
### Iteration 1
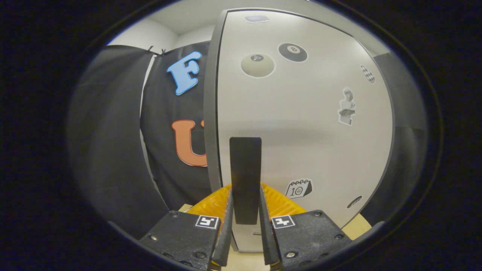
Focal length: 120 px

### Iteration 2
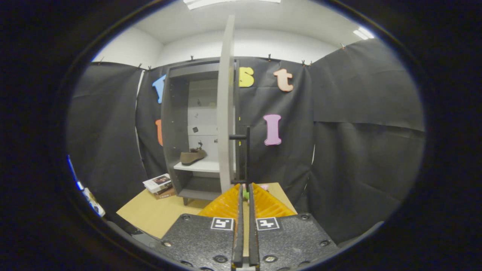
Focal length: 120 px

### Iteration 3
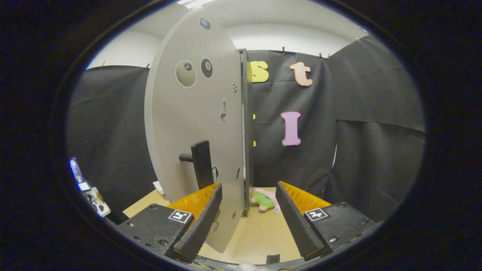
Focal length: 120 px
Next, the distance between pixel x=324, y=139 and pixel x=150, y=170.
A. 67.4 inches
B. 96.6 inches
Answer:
A. 67.4 inches
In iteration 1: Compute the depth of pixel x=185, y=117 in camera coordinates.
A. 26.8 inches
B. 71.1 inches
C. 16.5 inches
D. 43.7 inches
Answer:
A. 26.8 inches
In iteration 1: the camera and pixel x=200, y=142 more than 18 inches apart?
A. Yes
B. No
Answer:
A. Yes
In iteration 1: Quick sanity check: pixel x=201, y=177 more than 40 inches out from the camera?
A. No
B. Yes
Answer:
A. No
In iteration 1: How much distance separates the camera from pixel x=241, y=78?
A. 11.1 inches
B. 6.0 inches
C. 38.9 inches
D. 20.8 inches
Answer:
B. 6.0 inches
